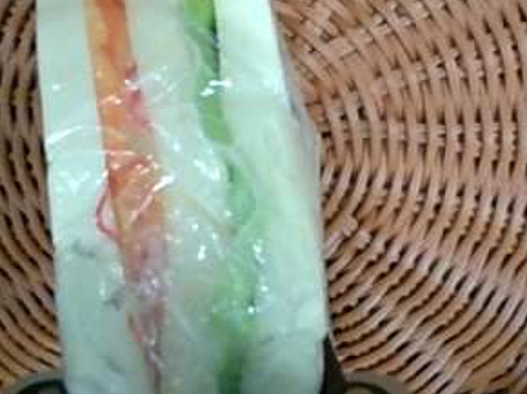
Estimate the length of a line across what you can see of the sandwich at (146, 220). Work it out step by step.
Physical size ≈ 4.8 cm
Edge pixels: (51, 228), (318, 207)
Size in pixels = √((318 - 51)² + (228 - 207)²) = 268 px
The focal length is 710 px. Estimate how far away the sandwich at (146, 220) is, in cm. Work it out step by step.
Depth = focal length · physical size / size in pixels = 710 · 4.8 / 268 = 12.7 cm
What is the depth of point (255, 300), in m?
0.125
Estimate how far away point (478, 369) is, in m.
0.207
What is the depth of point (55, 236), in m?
0.123
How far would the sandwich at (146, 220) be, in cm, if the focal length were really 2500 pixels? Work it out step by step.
Depth = focal length · physical size / size in pixels = 2500 · 4.8 / 268 = 44.8 cm
